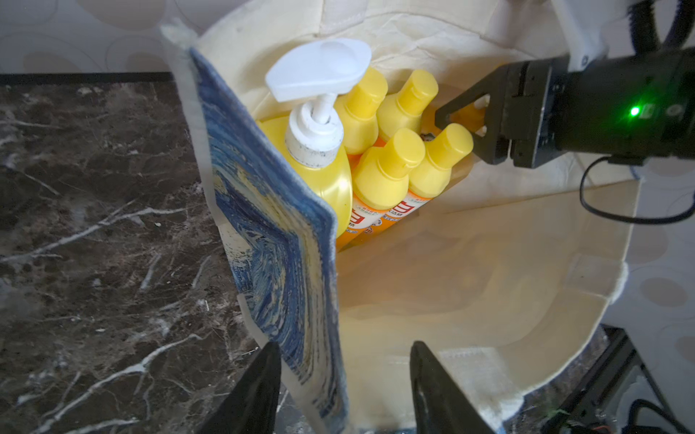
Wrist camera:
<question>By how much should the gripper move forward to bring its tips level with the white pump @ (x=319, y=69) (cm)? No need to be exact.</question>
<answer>6 cm.</answer>
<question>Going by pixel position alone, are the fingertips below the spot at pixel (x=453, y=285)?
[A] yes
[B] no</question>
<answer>A</answer>
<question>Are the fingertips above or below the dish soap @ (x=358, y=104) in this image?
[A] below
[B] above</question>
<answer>A</answer>
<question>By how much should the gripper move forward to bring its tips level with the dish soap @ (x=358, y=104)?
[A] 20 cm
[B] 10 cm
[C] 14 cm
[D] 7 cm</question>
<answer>C</answer>
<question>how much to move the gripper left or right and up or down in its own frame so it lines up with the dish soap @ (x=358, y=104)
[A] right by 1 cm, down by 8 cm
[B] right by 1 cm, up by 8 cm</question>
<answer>B</answer>
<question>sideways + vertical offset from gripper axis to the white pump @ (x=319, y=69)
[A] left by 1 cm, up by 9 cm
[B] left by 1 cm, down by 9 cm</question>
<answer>A</answer>
